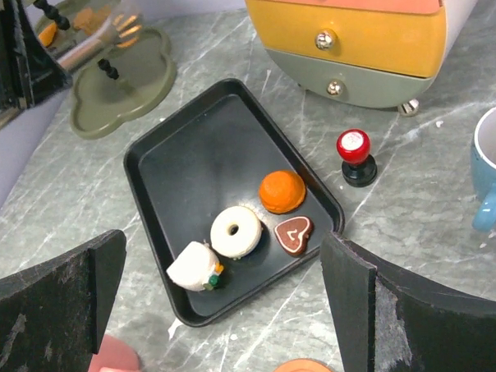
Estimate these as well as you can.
Q1. Is the orange round pastry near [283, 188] left of the robot's gripper in this frame? Answer yes or no.
A1. no

Q2. With a reach of 10 centimeters from the fingertips, would the gripper be able to touch the white doughnut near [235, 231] without moving the arm? Answer yes or no.
A2. no

